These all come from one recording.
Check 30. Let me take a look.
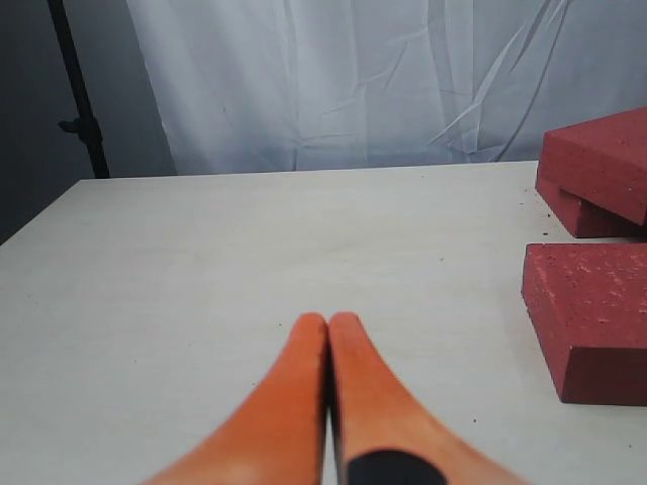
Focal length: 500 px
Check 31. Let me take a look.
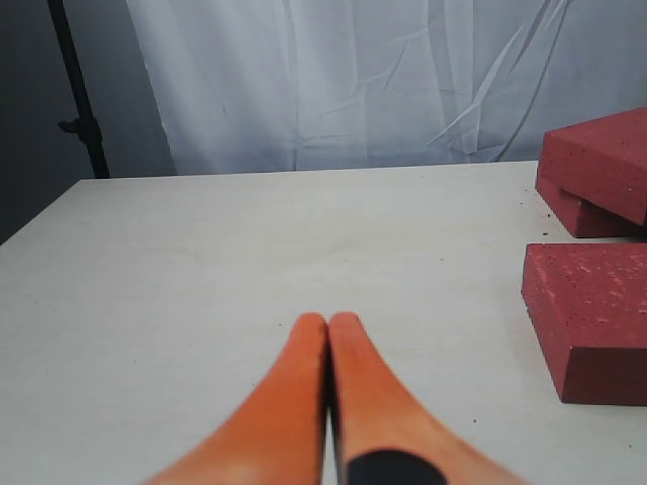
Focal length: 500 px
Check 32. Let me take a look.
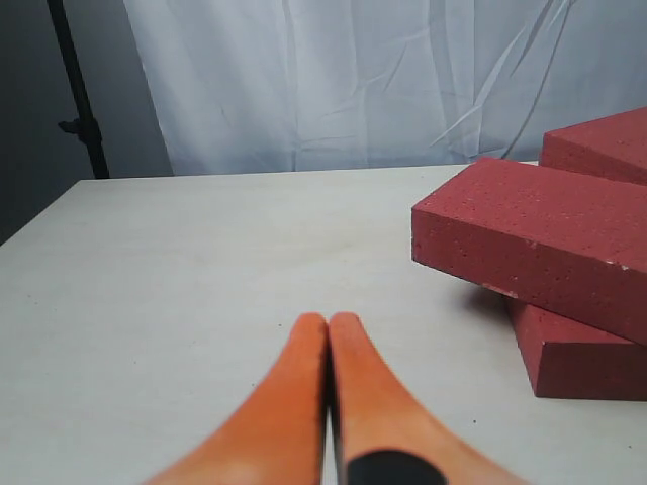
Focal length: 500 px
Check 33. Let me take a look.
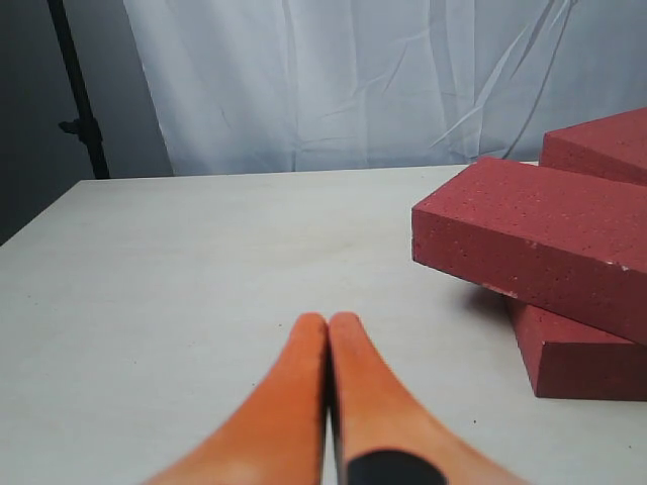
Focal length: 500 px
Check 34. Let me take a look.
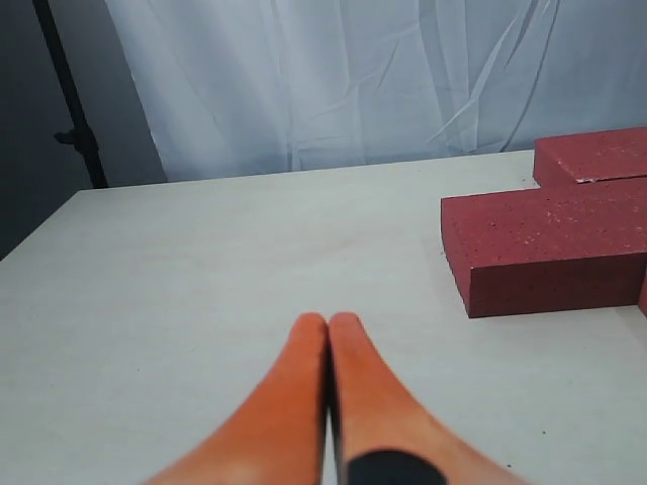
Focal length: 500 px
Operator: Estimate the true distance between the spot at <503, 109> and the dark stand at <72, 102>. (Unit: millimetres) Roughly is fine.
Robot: approx. 592mm
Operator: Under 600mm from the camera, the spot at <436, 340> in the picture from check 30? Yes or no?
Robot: yes
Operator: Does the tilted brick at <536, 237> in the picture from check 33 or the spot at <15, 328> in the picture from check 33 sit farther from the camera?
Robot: the spot at <15, 328> in the picture from check 33
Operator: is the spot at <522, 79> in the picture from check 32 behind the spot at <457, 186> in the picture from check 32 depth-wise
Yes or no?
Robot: yes
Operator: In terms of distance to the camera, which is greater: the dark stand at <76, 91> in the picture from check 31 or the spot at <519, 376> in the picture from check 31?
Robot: the dark stand at <76, 91> in the picture from check 31
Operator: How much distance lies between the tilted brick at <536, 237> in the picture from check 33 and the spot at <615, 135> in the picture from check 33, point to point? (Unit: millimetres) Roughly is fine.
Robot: approx. 211mm
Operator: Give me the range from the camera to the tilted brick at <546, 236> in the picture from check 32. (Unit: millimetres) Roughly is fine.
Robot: approx. 310mm
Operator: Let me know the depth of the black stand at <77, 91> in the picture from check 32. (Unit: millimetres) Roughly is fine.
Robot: approx. 697mm
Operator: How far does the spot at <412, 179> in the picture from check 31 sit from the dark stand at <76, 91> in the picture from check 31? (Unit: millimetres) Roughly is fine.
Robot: approx. 479mm
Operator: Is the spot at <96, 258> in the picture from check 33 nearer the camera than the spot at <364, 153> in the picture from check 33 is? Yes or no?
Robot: yes
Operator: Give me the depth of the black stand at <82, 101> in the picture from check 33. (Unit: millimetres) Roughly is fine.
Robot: approx. 703mm
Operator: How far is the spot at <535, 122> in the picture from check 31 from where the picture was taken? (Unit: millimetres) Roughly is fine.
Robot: approx. 659mm
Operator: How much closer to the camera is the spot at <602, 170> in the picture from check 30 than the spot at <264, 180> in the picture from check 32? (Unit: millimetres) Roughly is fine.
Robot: 244mm
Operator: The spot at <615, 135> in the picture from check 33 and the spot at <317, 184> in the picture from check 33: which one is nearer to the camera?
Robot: the spot at <615, 135> in the picture from check 33
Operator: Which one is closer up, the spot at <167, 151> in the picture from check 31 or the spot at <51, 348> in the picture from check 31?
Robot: the spot at <51, 348> in the picture from check 31
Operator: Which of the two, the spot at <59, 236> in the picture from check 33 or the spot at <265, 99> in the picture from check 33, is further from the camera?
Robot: the spot at <265, 99> in the picture from check 33
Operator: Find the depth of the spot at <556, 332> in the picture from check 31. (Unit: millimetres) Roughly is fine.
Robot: approx. 329mm
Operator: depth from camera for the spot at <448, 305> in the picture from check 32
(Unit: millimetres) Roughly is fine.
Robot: approx. 420mm
